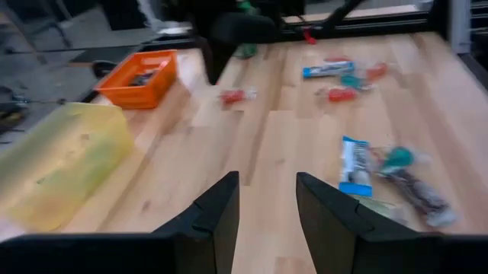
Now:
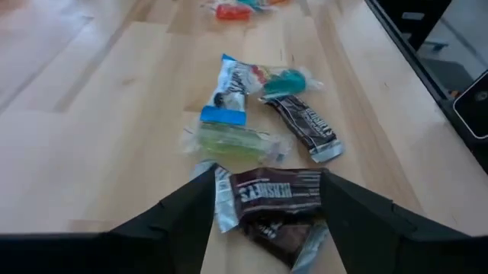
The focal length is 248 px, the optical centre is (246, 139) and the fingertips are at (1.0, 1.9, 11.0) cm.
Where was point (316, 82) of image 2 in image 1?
[423, 155]
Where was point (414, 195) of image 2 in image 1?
out of view
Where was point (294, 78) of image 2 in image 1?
[403, 155]
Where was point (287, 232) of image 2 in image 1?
out of view
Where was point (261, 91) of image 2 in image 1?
[378, 167]
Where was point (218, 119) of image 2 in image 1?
[351, 191]
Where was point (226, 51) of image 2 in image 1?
[343, 131]
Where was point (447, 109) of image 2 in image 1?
out of view
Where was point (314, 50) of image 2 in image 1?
[416, 122]
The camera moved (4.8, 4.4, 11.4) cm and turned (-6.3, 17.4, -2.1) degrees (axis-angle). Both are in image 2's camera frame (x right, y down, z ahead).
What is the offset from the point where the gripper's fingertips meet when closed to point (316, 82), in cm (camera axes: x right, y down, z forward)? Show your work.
In image 1: (423, 155)
Lens distortion: small
Corrected for the turn = (423, 155) rotated by (6.3, -17.4, 2.1) degrees = (327, 131)
Disparity in y = 131 − 82 = 49 px
Pixels from centre = 131 − 139 = -8 px
Depth = (focal length × move down − pixels from centre × move ahead) / disparity = (248 × 4.4 − (-8) × 11.4) / 49 = (1091.2 − (-91.2)) / 49 = 1182.4 / 49 = 24.1 cm
Right of the camera = (x − centre x) × depth / focal length = (316 − 246) × 24.1 / 248 = 6.8 cm
Down from the camera = (y − centre y) × depth / focal length = (82 − 139) × 24.1 / 248 = -5.5 cm
Offset = (right, down, depth) − fingertips = (6.8, -5.5, 24.1) − (1.0, 1.9, 11.0) = (5.8, -7.4, 13.1) cm
If I closed now, would that point be between the fingertips? no
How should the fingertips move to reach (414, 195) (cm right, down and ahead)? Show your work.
In image 1: out of view, so can't triangulate
Depth by eye ≈ 16.5 cm
Right of the camera = (x − centre x) × depth / focal length = (414 − 246) × 16.5 / 248 = 11.2 cm
Down from the camera = (y − centre y) × depth / focal length = (195 − 139) × 16.5 / 248 = 3.7 cm
Offset = (right, down, depth) − fingertips = (11.2, 3.7, 16.5) − (1.0, 1.9, 11.0) = (10.2, 1.8, 5.5) cm
If I closed now, would that point be between the fingertips? no
